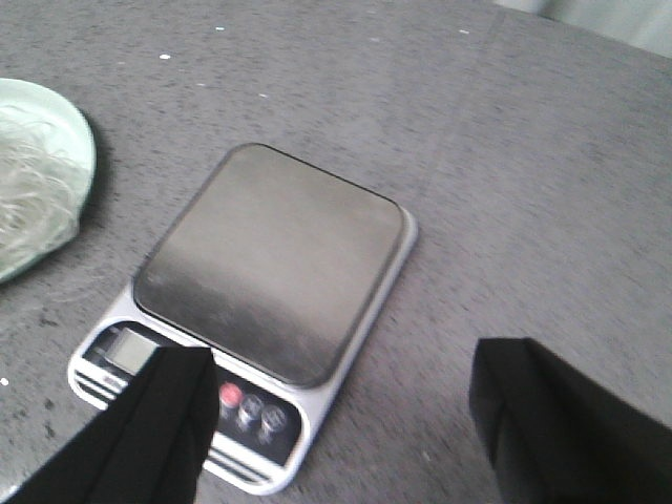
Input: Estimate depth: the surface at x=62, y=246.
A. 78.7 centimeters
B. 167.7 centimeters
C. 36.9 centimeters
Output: C.
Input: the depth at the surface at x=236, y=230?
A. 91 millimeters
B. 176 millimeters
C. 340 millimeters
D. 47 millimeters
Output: C.
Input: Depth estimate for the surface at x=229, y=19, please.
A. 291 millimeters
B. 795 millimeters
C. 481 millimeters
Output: C.
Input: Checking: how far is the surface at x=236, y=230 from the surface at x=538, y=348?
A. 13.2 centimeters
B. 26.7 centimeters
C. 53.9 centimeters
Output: B.
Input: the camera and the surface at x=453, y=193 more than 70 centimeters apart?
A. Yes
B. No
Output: B.
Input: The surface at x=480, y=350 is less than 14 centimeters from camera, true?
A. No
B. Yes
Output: B.
